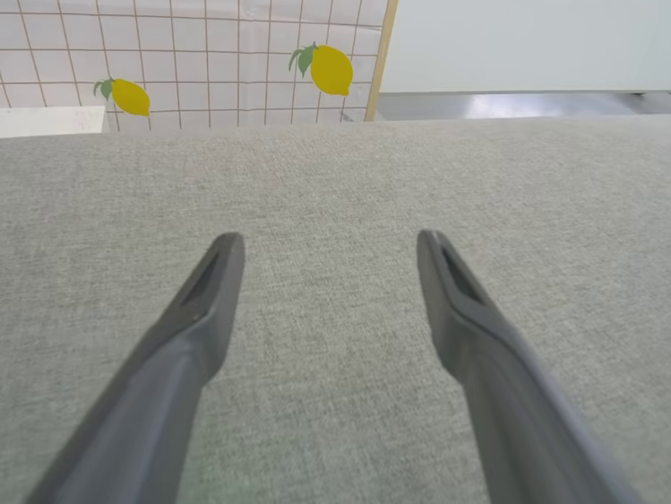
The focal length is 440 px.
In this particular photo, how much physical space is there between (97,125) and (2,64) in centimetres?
15.3

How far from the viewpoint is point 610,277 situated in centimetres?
17.8

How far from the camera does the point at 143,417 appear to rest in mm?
64

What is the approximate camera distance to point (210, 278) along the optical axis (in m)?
0.090

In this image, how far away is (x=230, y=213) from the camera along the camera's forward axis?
0.577 feet

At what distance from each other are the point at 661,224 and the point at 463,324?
19.4 centimetres

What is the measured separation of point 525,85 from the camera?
112.3 cm

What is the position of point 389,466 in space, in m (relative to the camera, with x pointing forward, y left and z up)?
(0.111, -0.013, -0.052)

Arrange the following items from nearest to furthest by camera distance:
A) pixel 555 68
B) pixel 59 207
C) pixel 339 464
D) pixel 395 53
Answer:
pixel 339 464, pixel 59 207, pixel 395 53, pixel 555 68

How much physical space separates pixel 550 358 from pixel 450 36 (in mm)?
983

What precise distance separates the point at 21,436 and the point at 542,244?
0.190 metres

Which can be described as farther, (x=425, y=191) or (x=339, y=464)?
(x=425, y=191)

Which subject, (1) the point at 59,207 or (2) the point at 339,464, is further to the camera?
(1) the point at 59,207

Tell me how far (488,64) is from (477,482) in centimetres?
111.6

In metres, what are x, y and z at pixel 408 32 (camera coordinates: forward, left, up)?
(0.915, -0.159, 0.477)

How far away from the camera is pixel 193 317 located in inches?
3.12

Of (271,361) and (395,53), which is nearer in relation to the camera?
(271,361)

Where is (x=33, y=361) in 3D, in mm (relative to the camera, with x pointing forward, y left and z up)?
(116, 82, -30)

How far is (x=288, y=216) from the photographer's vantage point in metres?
0.180

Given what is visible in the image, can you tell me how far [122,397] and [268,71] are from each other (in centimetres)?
71.9

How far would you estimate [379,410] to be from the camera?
0.399ft

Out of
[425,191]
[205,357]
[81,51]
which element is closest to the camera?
[205,357]

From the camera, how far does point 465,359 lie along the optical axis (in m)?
0.081
